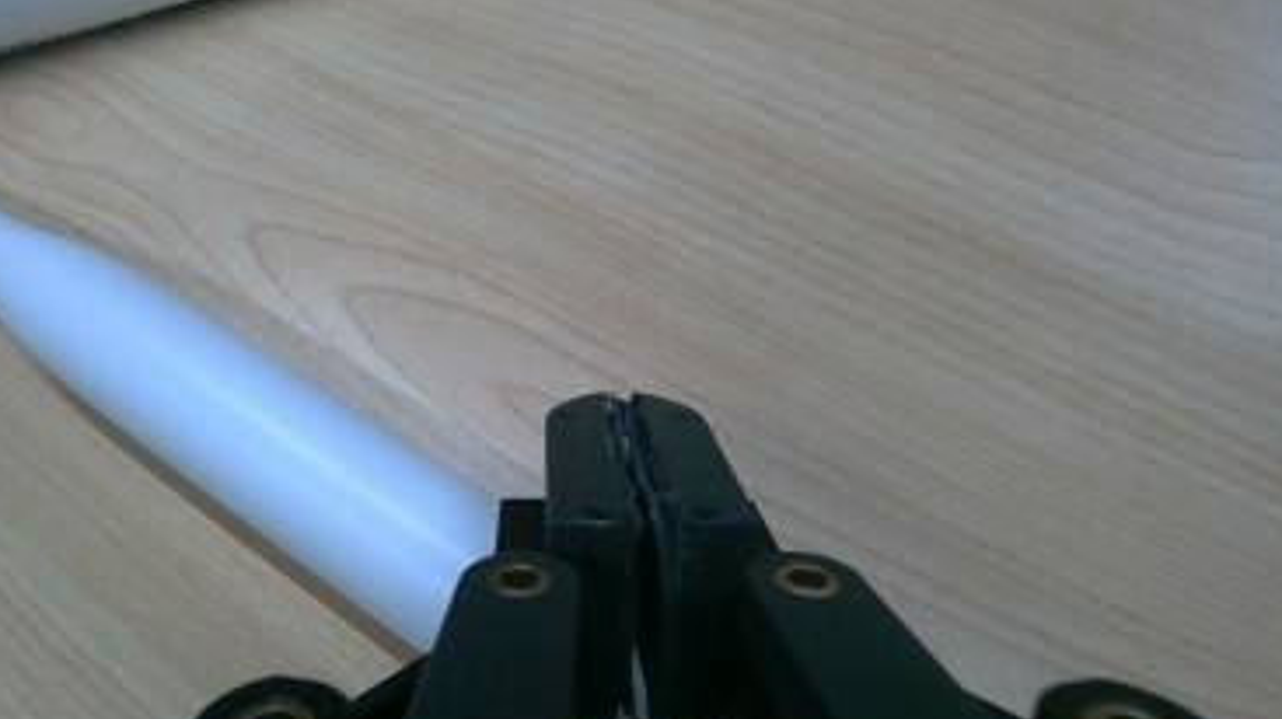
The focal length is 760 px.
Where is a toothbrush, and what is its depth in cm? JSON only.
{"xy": [323, 479], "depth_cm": 12.2}
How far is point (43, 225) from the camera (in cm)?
16.4
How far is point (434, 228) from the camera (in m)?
0.160
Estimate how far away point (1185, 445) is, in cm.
13.4
